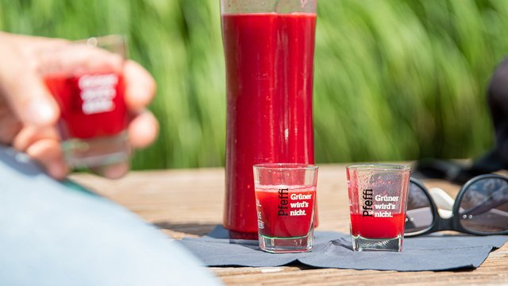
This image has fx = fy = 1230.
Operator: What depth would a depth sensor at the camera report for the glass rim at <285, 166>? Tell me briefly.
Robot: Its depth is about 85.7 cm.
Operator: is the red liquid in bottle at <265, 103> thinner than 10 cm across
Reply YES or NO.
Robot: YES
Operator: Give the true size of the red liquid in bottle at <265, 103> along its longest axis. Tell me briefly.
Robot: About 16.6 cm, I think.
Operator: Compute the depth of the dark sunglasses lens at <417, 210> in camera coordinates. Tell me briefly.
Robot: Roughly 92.7 cm from the viewpoint.
